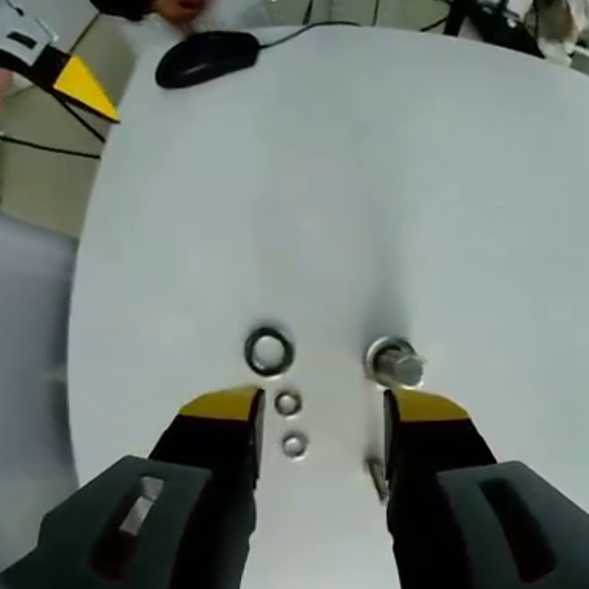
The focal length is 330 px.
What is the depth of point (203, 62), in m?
0.268
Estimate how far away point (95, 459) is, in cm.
19.4
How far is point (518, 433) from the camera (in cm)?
18.9
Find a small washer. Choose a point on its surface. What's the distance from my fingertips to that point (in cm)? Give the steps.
Where the fingertips would meet: pixel (319, 398), depth ≈ 12.5 cm
Small washer: pixel (263, 365), depth ≈ 21.5 cm
Forward = object depth − fingertip depth = 21.5 − 12.5 = 9.0 cm
Right of the fingertips ≈ -3.6 cm
Down from the fingertips ≈ 1.9 cm
Total distance = √(forward² + right² + down²) = √(9.0² + (-3.6)² + 1.9²) = 9.9 cm
